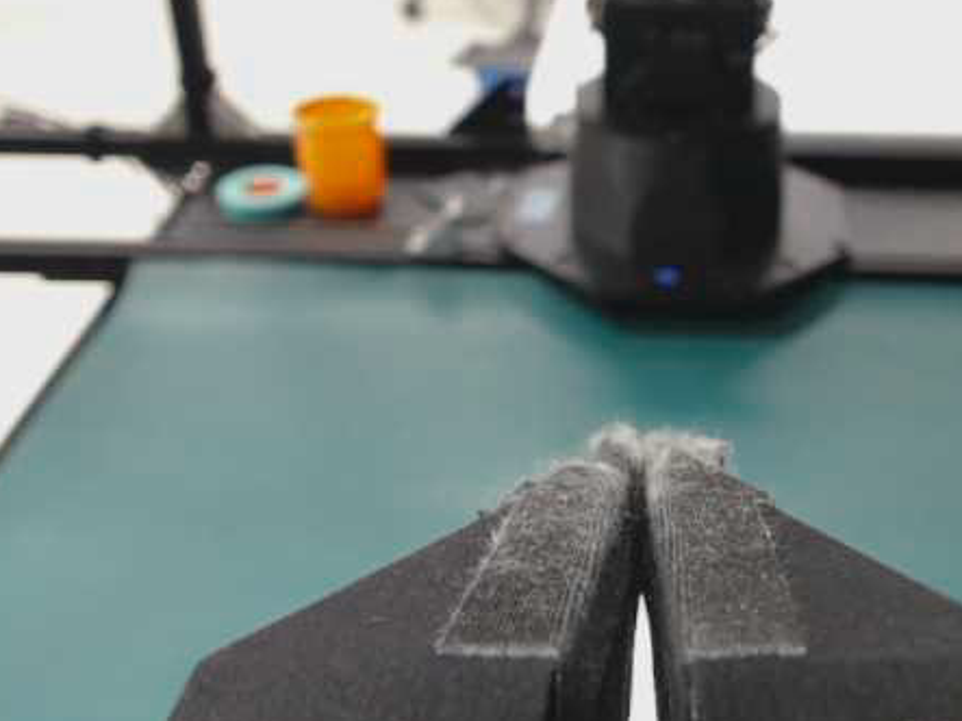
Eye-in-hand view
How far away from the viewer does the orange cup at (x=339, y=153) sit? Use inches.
~34.8 inches.

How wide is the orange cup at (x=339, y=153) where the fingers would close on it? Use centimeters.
~5.5 centimeters.

